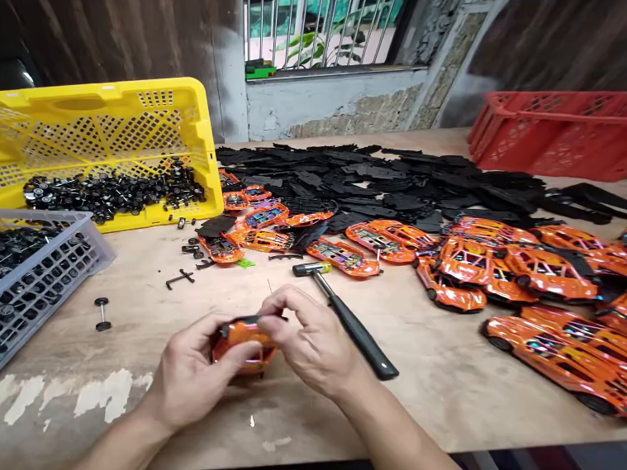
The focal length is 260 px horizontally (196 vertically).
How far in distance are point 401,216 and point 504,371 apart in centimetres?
36.7

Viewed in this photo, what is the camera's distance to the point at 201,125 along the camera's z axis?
0.44 metres

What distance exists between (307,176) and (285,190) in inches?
4.88

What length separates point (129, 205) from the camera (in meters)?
0.52

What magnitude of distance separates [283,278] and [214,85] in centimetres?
190.7

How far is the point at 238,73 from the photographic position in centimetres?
157.7

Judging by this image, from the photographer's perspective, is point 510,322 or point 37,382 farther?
point 510,322

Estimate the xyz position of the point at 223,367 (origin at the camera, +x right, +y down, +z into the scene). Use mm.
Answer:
(-74, 150, 209)

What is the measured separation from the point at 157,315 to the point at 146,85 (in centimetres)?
50.9

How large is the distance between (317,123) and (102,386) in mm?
2342

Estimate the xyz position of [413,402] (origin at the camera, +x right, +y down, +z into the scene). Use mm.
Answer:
(97, 238, 331)

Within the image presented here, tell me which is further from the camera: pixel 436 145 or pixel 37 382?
pixel 436 145

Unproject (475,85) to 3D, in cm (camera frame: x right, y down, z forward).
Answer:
(105.0, -138.2, 223.2)

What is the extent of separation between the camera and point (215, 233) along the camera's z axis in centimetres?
48.5

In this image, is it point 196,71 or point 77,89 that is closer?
point 77,89

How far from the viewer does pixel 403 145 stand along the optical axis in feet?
3.72

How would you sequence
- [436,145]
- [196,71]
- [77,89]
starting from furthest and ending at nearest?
[196,71] → [436,145] → [77,89]

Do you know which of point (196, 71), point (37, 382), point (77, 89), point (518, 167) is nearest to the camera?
point (37, 382)

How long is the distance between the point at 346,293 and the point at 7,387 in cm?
48.1

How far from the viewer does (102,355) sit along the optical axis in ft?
0.89

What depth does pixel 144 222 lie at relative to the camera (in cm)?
49.8

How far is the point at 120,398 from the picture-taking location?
0.24m

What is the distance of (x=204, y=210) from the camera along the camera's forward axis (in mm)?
572
